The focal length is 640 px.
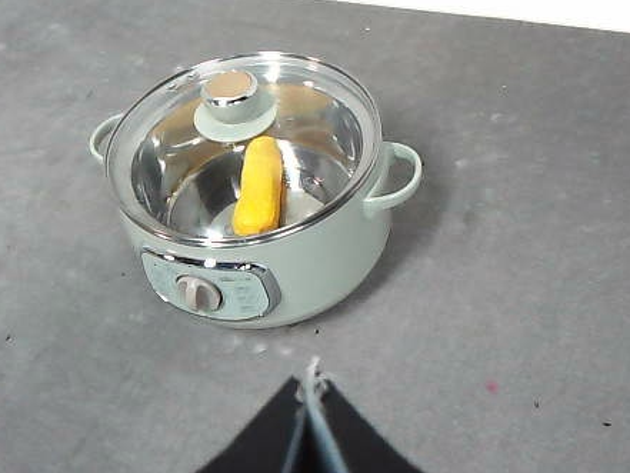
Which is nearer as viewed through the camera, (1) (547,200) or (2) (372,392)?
(2) (372,392)

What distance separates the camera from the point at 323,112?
0.60 meters

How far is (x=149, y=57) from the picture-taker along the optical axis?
88.5cm

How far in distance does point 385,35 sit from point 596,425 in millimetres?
558

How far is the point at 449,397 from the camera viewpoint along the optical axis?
0.53 meters

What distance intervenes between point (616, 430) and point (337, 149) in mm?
332

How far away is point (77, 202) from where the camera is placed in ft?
2.38

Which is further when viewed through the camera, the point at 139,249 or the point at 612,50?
the point at 612,50

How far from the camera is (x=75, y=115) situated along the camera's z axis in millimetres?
823

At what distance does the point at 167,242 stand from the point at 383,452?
1.410ft

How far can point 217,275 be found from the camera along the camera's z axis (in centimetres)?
50.6

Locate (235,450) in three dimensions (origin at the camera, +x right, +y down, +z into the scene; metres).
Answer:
(-0.012, 0.032, 0.095)

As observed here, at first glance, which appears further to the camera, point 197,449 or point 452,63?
point 452,63

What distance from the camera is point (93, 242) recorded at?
0.68 m

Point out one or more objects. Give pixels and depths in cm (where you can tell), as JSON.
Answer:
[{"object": "closed glass lid", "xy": [242, 139]}, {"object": "corn", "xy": [260, 185], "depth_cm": 59.7}, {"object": "whole pot", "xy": [253, 255], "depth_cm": 49.4}]

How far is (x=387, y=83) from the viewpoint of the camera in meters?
0.79

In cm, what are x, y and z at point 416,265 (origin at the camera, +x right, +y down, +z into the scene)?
(9.7, 2.8, 61.6)

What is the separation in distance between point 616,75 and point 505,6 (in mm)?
174
